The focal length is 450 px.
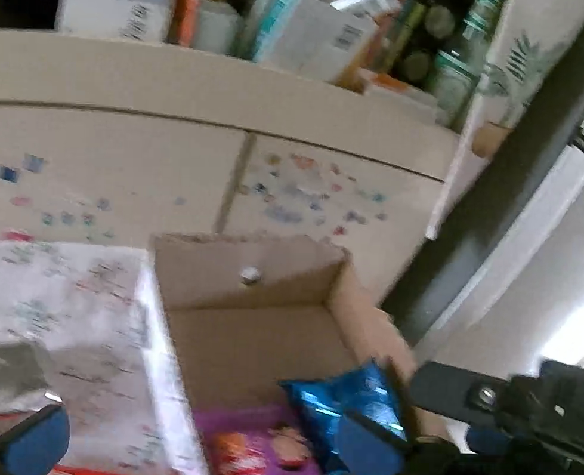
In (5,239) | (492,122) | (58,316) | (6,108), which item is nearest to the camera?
(6,108)

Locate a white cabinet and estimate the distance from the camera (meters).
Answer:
(159,163), 0.356 meters

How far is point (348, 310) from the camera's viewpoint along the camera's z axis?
402 millimetres

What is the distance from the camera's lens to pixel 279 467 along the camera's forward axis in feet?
0.806

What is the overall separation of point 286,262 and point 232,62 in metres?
0.172

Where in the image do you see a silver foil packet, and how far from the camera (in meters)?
(4, 378), 0.225 meters

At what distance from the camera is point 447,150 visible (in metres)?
0.448

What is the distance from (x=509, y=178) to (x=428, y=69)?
0.167 metres

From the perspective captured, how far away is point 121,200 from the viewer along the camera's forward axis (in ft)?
1.201

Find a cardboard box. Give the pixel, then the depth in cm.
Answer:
[254,318], 37.9 cm

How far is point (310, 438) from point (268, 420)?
0.033 metres

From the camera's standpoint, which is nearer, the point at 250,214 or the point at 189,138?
the point at 189,138

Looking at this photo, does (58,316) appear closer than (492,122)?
Yes

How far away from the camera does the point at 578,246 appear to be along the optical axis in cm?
47.4

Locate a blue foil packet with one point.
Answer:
[344, 401]

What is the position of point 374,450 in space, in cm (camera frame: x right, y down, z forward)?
(2.5, 5.9, 11.5)

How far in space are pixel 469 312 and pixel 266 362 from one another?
0.317 m

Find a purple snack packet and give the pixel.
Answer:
[266, 473]

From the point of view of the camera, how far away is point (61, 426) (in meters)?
0.114

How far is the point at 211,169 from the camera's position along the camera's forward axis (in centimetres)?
37.8

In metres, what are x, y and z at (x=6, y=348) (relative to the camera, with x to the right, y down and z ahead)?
(-0.185, 0.068, 0.239)

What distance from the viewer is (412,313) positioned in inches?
25.25
